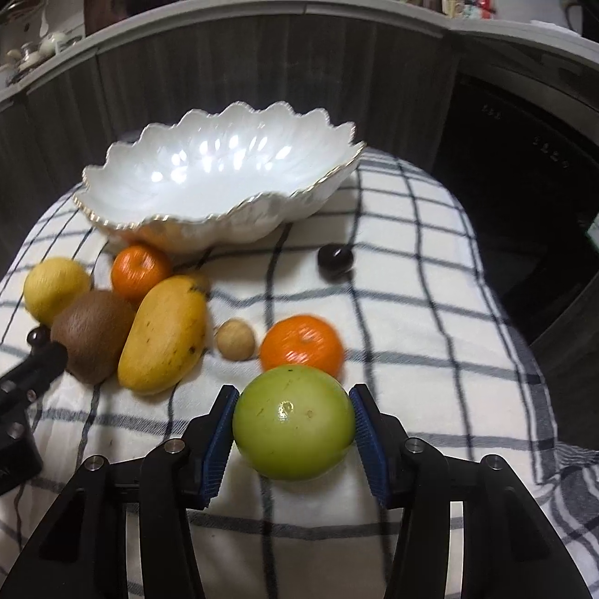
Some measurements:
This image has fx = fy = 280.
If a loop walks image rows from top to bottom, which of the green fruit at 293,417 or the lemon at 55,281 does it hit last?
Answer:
The green fruit.
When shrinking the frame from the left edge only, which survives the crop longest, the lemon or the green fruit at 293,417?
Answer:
The green fruit.
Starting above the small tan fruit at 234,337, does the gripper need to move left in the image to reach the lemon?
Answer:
Yes.
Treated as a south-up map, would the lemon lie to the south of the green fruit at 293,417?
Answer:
Yes.
